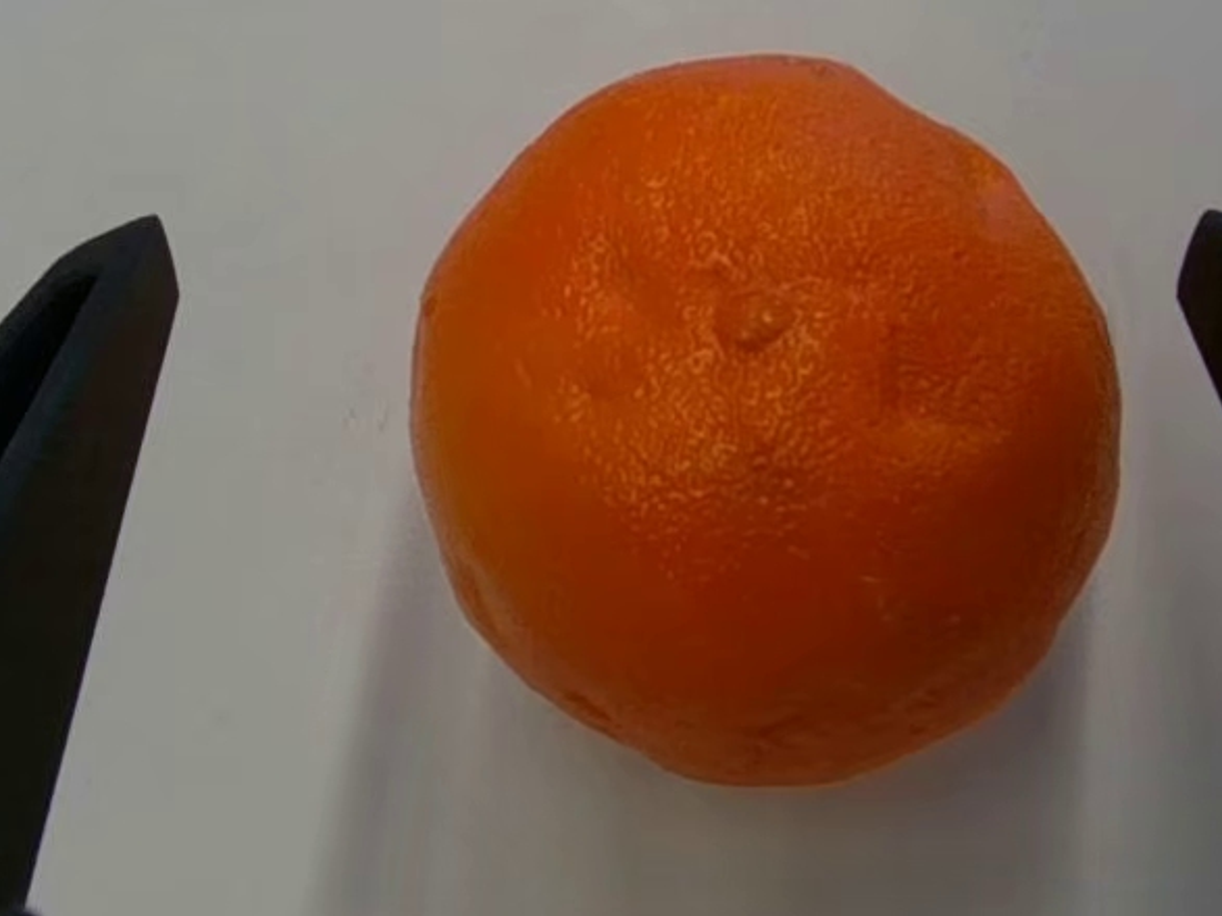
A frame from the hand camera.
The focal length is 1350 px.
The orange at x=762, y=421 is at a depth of 0.112 metres.
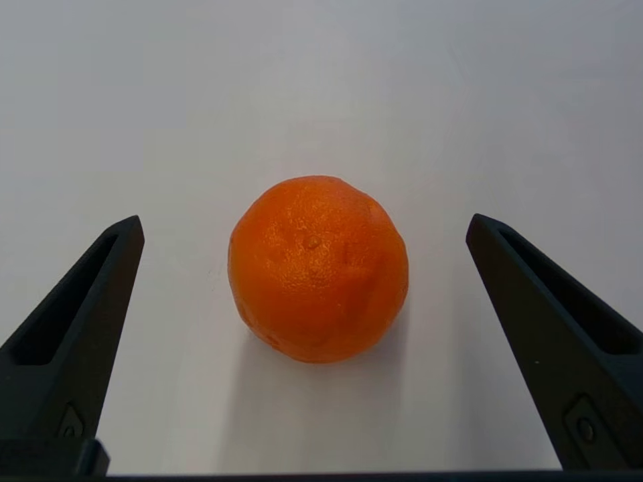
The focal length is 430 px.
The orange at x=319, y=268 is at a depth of 0.148 metres.
